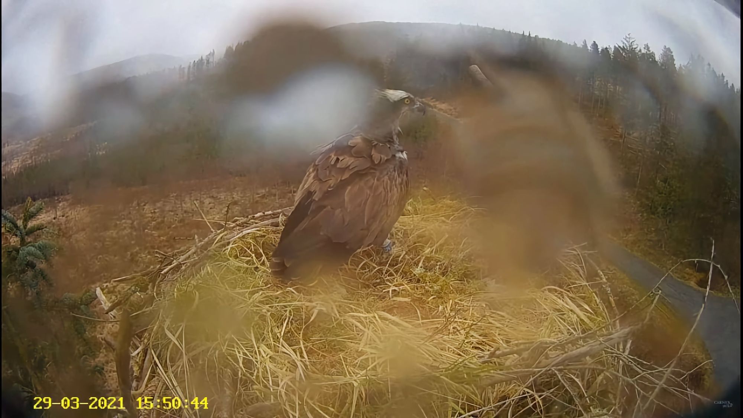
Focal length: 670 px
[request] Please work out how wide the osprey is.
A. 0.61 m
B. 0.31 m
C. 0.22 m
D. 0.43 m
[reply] C
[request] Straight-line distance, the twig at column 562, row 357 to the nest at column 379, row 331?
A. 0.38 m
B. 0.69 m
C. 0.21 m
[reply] A
